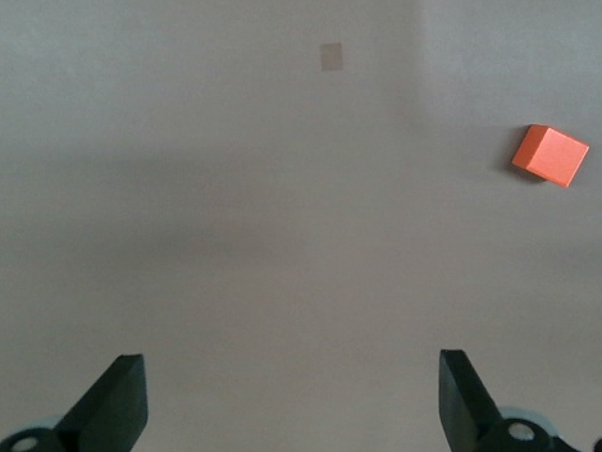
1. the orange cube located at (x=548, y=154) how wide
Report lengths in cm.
6.2 centimetres wide.
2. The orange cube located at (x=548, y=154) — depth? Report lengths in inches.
Roughly 20.2 inches.
